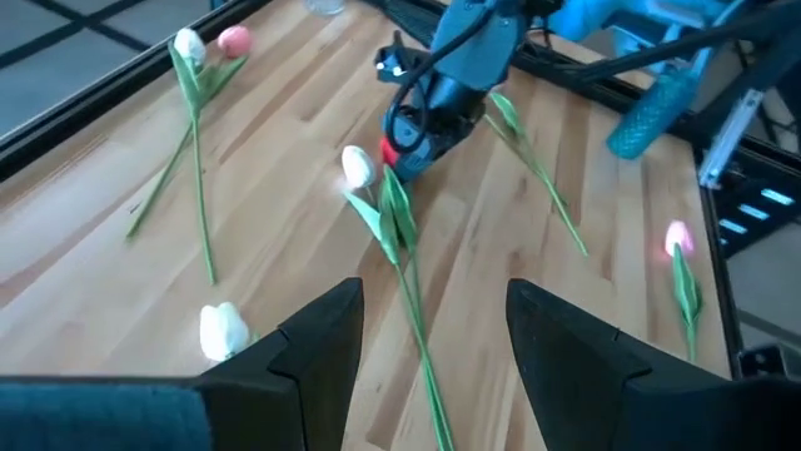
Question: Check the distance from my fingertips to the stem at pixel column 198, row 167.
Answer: Estimated at 39.1 centimetres.

